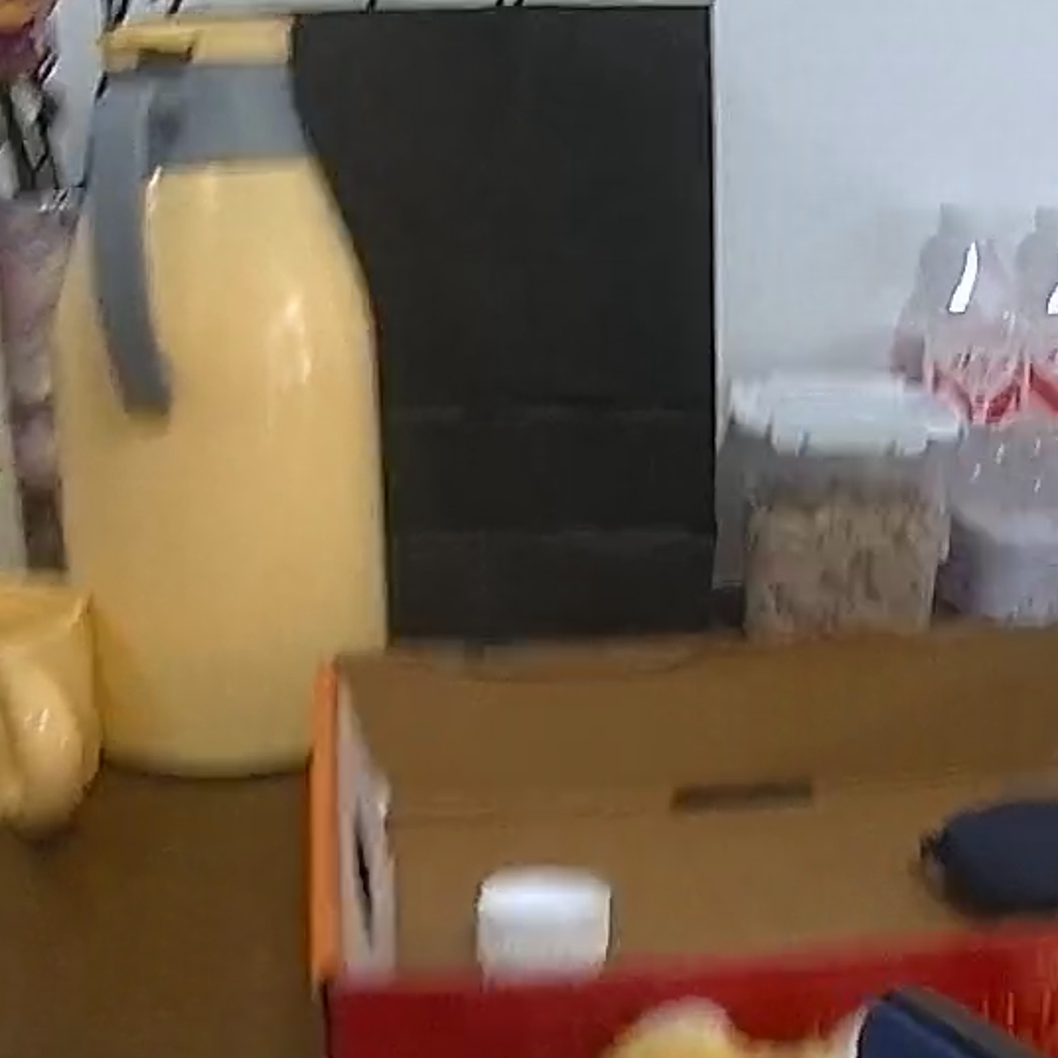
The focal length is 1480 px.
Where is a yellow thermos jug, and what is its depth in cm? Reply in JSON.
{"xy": [216, 423], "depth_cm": 57.6}
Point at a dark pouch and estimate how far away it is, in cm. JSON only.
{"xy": [1043, 851], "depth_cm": 46.3}
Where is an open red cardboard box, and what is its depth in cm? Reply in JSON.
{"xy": [796, 1017], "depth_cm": 34.0}
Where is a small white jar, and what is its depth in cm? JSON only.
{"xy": [547, 910], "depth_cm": 44.3}
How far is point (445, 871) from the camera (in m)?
0.533
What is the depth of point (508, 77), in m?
0.672
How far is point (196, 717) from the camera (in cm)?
61.4
